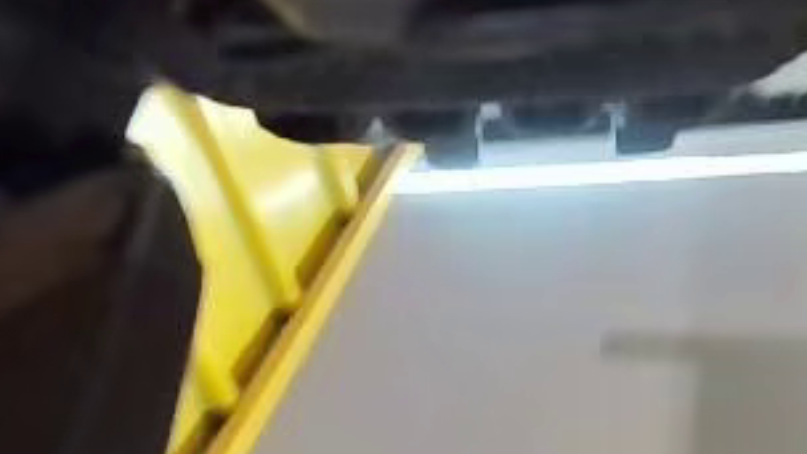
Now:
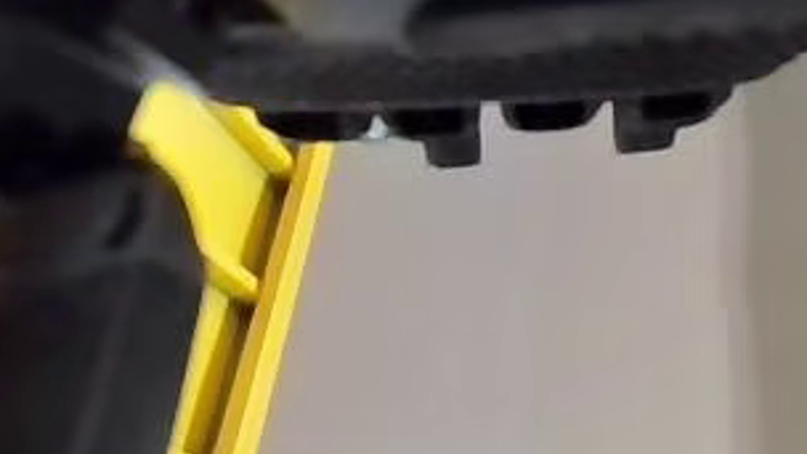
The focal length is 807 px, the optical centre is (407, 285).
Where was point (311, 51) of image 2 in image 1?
on the gripper
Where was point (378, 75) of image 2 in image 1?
on the gripper
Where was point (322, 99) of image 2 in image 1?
on the gripper
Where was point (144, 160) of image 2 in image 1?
on the gripper
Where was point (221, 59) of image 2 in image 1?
on the gripper
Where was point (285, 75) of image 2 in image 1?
on the gripper
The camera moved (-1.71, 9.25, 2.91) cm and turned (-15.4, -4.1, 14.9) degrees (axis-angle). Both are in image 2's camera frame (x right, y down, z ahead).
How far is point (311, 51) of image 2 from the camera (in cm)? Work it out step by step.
In image 1: it moves with the camera, so can't triangulate
Estimated depth ≈ 6.3 cm
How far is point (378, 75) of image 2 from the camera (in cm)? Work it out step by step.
In image 1: it moves with the camera, so can't triangulate
Estimated depth ≈ 6.8 cm
